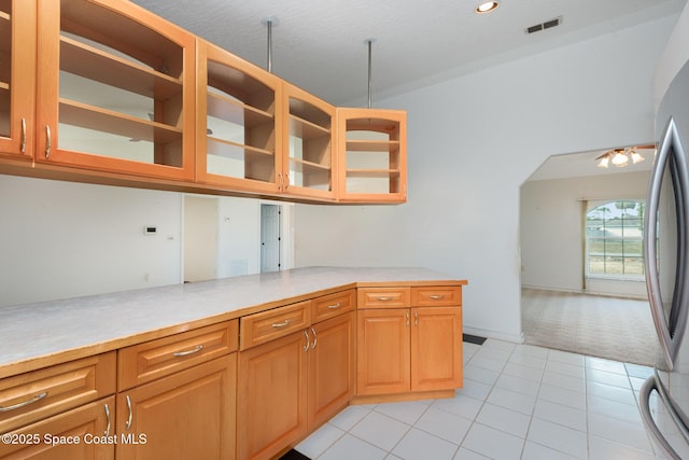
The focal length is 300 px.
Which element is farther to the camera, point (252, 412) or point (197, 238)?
point (197, 238)

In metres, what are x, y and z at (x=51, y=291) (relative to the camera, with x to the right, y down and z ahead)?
(-3.14, 0.66, 3.24)

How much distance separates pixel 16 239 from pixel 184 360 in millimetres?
3283

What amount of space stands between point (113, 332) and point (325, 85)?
134 inches

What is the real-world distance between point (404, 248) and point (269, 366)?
2.70 meters

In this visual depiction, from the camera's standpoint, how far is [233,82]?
1895 mm

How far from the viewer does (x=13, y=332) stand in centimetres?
101

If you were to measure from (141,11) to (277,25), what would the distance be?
51.5 inches

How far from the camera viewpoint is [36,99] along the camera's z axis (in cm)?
111

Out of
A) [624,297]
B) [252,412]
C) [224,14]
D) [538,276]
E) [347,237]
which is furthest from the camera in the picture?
[538,276]

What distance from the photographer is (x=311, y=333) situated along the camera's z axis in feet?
5.54

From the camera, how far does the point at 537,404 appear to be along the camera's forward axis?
81.0 inches

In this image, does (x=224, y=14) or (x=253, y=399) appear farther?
(x=224, y=14)

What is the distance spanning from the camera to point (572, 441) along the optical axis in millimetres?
1693

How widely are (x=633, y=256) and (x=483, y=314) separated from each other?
4632mm

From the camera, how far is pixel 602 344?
3166 millimetres

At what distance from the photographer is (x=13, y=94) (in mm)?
1066

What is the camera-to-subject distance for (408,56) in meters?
2.98

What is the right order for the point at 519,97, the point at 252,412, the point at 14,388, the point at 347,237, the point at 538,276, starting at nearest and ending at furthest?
the point at 14,388, the point at 252,412, the point at 519,97, the point at 347,237, the point at 538,276

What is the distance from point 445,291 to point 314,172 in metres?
1.30

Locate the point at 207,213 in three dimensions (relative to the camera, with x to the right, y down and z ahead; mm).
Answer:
(-2838, -334, 6270)

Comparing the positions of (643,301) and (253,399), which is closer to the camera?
(253,399)

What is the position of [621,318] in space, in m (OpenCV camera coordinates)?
(3.77, 1.20, 4.13)
